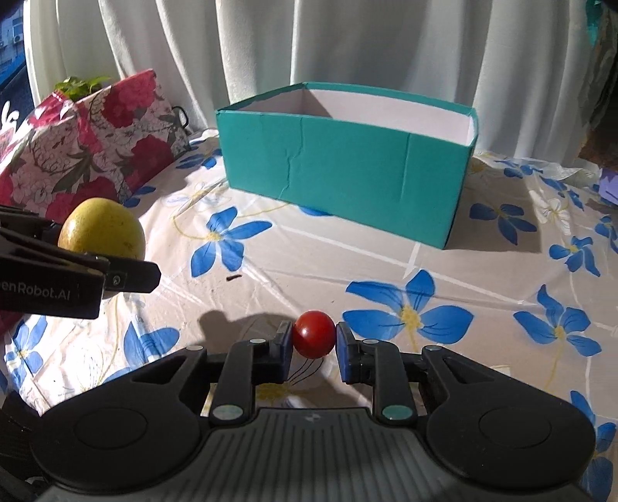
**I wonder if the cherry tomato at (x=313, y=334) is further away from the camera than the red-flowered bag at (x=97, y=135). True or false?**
false

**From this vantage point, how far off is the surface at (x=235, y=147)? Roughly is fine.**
319 millimeters

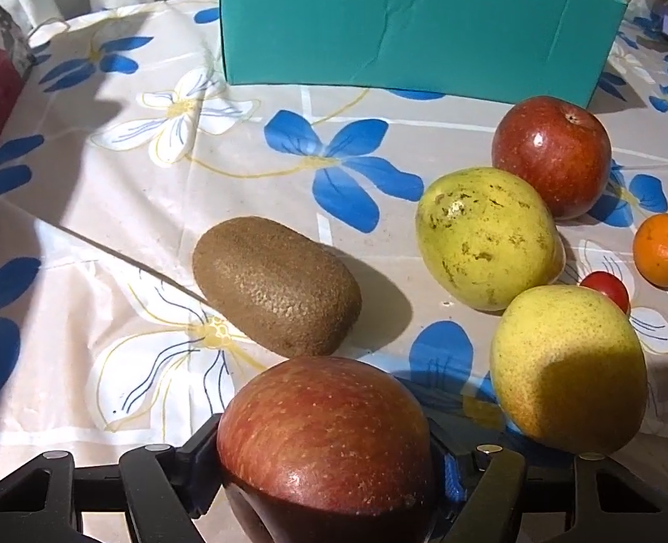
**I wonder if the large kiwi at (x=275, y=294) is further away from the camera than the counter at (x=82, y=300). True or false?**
false

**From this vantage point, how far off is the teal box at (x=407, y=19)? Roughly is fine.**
273 millimeters

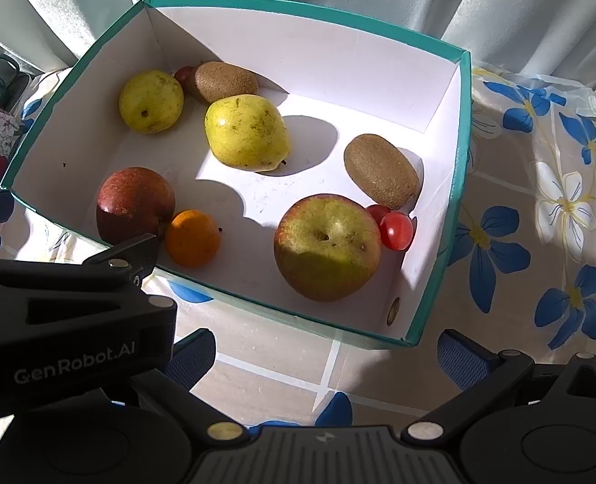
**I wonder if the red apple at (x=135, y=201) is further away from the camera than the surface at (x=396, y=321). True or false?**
true

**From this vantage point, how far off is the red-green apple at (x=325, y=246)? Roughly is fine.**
205 millimeters

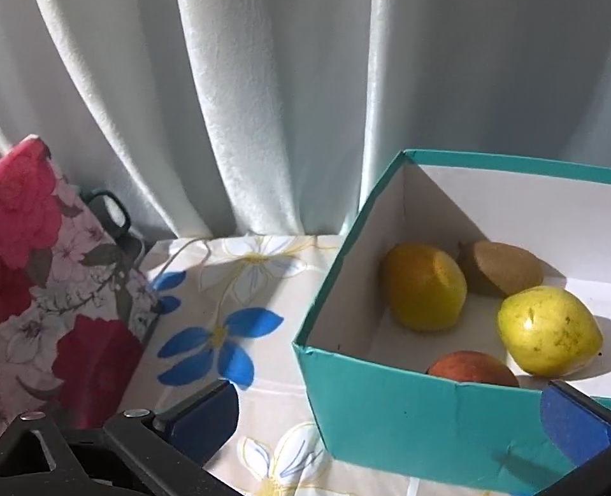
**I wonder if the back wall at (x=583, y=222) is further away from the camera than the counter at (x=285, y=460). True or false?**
true

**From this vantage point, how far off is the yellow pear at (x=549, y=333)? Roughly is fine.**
271 millimeters

